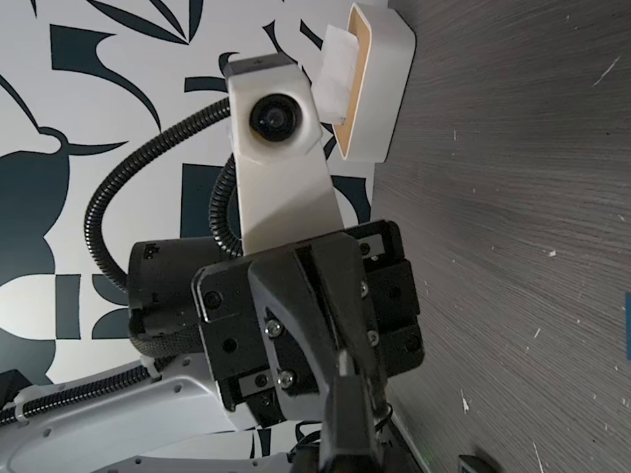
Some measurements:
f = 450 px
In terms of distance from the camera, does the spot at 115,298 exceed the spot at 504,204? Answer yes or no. yes
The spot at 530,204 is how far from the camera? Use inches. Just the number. 13.1
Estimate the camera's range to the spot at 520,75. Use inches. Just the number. 13.6
